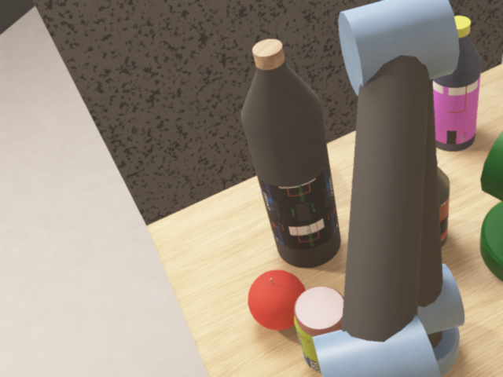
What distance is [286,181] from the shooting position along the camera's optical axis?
26.16 inches

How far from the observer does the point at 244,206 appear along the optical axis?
880 millimetres

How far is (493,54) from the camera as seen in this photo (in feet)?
4.079

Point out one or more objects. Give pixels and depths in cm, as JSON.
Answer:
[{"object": "bottle", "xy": [291, 159], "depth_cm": 64.0}]

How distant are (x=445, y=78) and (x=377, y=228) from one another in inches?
18.20

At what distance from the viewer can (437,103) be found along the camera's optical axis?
0.825 metres

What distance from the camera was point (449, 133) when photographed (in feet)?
2.783

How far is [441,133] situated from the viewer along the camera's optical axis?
33.72 inches

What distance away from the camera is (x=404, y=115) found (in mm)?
407

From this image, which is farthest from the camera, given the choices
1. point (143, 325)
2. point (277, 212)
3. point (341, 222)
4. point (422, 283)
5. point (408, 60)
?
point (143, 325)

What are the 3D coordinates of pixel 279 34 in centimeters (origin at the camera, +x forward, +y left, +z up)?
(100.4, -4.7, 26.1)

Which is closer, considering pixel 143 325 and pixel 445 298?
pixel 445 298

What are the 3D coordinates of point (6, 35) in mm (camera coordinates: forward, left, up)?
(3424, 1409, 880)

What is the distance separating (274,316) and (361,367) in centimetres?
31.8

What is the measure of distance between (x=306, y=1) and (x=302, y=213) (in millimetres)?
444

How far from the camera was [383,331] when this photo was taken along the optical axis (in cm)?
37.8

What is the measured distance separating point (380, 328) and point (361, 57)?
0.184 metres

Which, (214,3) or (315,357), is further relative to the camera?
(214,3)
